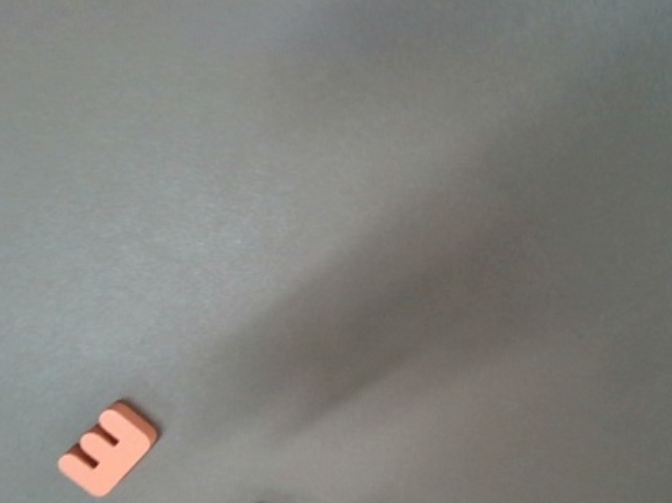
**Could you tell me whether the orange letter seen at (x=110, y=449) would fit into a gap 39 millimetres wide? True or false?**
true

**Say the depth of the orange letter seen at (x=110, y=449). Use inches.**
8.7 inches

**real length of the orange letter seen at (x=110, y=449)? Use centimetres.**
3.4 centimetres

